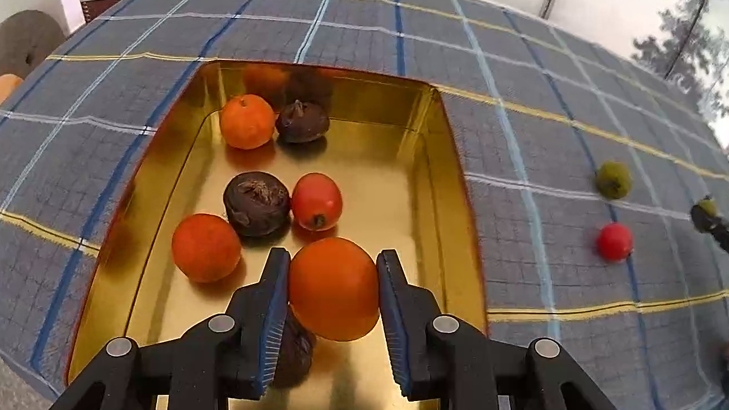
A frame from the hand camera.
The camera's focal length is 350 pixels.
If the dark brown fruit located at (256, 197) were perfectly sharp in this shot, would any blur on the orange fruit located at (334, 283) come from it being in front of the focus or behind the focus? in front of the focus
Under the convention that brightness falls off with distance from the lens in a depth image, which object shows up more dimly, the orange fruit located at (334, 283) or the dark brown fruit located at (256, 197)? the dark brown fruit
